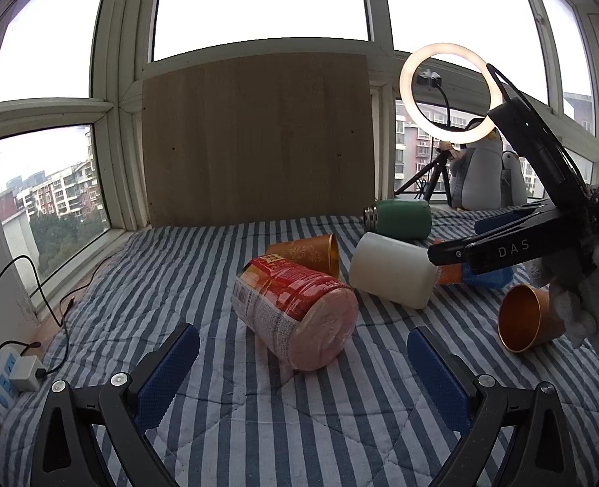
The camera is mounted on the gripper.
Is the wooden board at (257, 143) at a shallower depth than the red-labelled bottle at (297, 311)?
no
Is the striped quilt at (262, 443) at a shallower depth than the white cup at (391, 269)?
yes
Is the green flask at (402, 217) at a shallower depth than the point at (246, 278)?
no
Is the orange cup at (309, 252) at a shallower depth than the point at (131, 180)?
yes
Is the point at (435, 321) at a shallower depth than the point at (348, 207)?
yes
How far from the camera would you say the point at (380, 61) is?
49.3 centimeters
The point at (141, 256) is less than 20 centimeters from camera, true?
no
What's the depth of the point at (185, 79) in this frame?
46.0 centimeters
